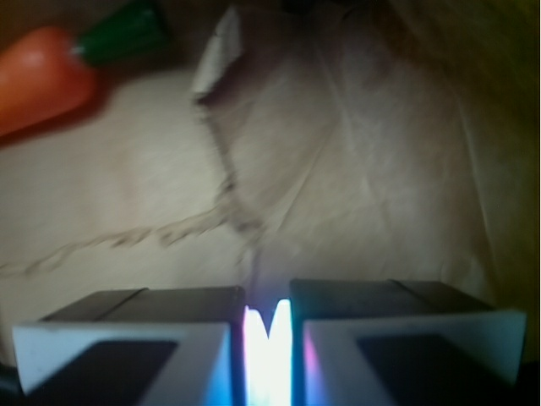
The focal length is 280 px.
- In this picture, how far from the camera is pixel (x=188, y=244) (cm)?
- The depth is 10.0 centimetres.
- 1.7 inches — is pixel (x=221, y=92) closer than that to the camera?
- no
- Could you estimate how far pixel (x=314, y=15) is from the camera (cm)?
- Pixel (x=314, y=15) sits about 9.9 centimetres away.
